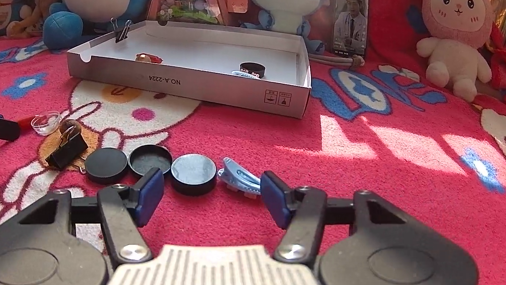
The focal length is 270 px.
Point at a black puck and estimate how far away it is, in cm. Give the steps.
Pixel: (194, 173)
Opposite edges: (171, 174), (216, 174)
Size in the image = 216 - 171 = 45 px
True size ≈ 3.1 cm
Depth = focal length · true size / size in the image = 270 · 3.1 / 45 = 18.6 cm
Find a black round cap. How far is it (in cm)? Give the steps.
Pixel: (147, 156)
Opposite edges: (128, 162), (171, 157)
Size in the image = √((171 - 128)² + (162 - 157)²) = 43 px
True size ≈ 3.3 cm
Depth = focal length · true size / size in the image = 270 · 3.3 / 43 = 20.7 cm
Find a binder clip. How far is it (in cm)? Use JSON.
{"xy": [72, 145], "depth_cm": 19.6}
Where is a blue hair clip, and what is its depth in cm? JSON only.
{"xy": [238, 179], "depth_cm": 18.0}
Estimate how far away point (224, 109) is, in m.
0.28
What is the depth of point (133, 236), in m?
0.06
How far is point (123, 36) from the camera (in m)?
0.43
